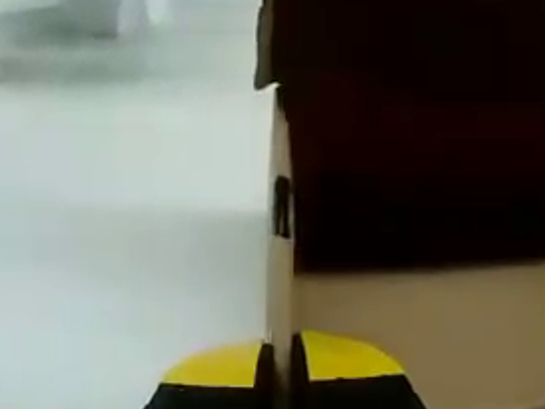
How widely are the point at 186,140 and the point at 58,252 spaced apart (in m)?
0.127

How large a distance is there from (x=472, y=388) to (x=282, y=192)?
0.129 m

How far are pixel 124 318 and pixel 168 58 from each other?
0.279 metres

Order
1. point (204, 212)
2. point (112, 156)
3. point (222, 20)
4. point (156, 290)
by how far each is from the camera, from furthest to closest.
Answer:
point (222, 20), point (112, 156), point (204, 212), point (156, 290)

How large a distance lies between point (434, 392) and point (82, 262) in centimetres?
19.8

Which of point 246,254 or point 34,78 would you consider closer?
point 246,254

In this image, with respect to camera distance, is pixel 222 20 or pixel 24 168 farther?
pixel 222 20

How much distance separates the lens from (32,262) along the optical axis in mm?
223

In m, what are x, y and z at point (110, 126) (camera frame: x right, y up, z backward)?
(-0.129, 0.060, -0.316)

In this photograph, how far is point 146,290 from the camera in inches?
8.64

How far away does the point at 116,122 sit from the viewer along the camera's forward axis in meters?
0.321

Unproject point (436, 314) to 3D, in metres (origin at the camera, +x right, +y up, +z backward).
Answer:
(0.080, -0.056, -0.194)

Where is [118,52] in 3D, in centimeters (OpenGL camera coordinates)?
(-16.2, 15.6, -40.3)

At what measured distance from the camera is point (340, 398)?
0.082m

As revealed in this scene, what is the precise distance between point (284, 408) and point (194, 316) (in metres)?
0.118

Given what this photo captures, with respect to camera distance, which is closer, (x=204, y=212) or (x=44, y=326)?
(x=44, y=326)

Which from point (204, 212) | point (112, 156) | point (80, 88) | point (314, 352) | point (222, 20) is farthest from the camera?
point (222, 20)

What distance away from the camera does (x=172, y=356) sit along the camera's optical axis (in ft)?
0.638

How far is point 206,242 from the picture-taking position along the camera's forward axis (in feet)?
0.802

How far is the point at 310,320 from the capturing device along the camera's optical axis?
0.198 metres

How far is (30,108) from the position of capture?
0.331 meters

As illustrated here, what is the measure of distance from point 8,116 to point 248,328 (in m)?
0.286

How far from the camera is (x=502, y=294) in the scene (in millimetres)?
198
